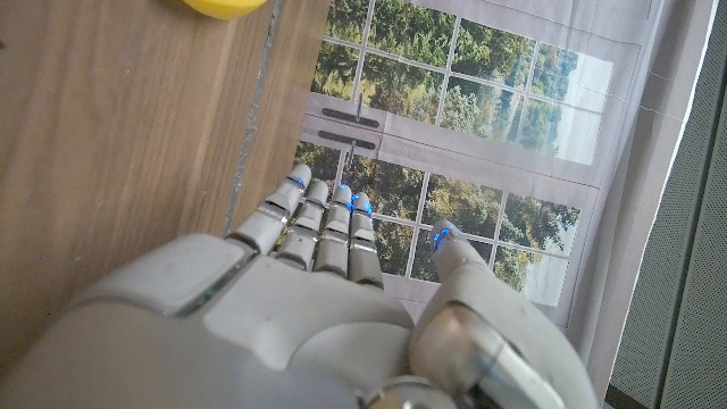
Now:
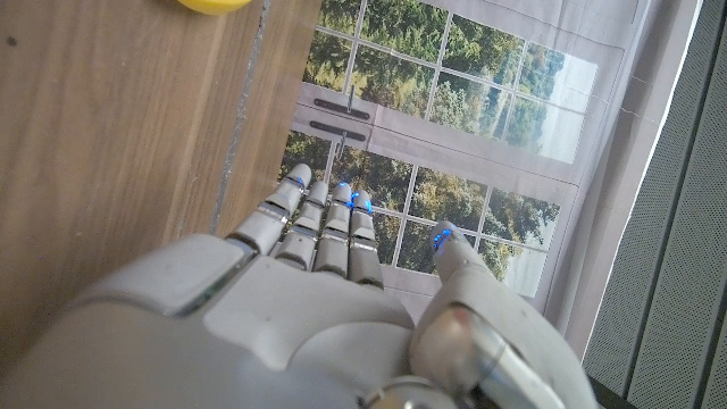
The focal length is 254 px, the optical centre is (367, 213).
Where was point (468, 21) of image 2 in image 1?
[476, 24]
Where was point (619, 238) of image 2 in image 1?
[645, 241]
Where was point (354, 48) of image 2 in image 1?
[362, 56]
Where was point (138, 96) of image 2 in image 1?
[143, 106]
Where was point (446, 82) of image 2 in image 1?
[456, 86]
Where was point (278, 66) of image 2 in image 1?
[287, 76]
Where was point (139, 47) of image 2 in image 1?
[144, 53]
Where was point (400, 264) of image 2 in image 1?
[414, 274]
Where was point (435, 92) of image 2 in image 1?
[445, 97]
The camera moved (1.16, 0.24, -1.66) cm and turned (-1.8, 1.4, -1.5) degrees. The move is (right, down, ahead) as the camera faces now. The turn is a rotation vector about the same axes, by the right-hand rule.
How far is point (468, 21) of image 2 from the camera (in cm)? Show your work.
In image 1: (476, 24)
Lens distortion: small, but non-square pixels can throw off triangulation
Depth ≈ 59.1 cm
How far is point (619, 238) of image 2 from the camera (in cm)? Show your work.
In image 1: (645, 241)
Lens distortion: small
Without the rotation = (645, 241) rotated by (1.8, -1.4, 1.5) degrees = (630, 239)
Shift in x = 630 - 619 = 11 px
Pixels from centre = 630 - 367 = 263 px
Depth = (focal length * move right - pixels from centre * move ahead) / shift = (254 * 1.16 - 263 * (-1.66)) / 11 = (294.64 - (-436.58)) / 11 = 731.22 / 11 = 66.5 cm
